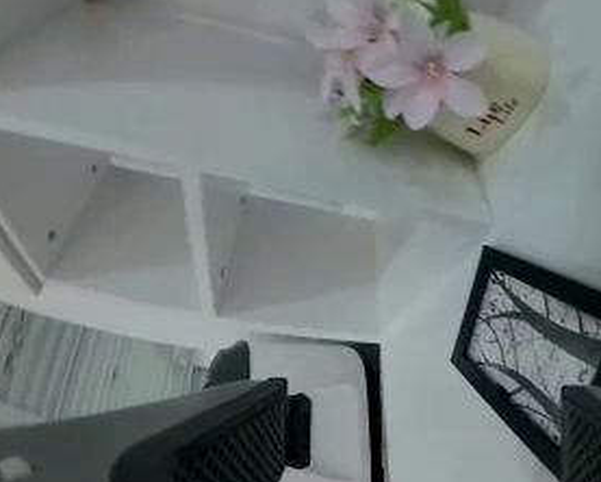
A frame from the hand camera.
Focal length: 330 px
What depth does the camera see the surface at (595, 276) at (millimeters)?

About 137 millimeters

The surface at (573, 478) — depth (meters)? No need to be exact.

About 0.06 meters

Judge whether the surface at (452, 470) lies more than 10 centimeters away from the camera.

Yes

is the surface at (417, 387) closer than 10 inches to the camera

No

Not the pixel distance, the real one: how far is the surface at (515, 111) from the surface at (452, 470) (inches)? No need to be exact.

About 13 inches

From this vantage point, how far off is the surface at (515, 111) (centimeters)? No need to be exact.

About 22 centimeters

